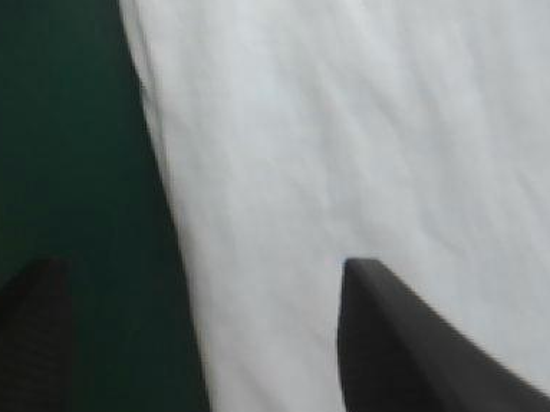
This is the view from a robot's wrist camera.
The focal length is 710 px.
To line the gripper up with the T-shirt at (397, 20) in its own frame, it must move 33 millimeters up.
Relative to the end effector, the T-shirt falls on the right.
Moving straight along its axis, the tool tip reaches the level of the T-shirt after 72 millimeters.
